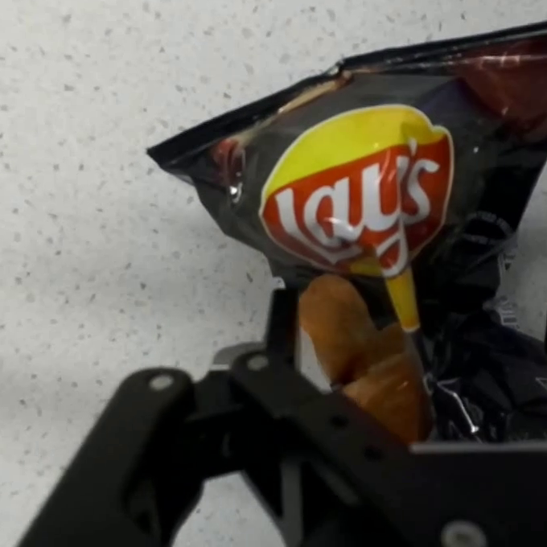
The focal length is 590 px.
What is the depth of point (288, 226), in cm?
15.4
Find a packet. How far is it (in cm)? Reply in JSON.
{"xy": [363, 174], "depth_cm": 14.1}
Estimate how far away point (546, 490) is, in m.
0.083
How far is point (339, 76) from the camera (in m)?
0.162
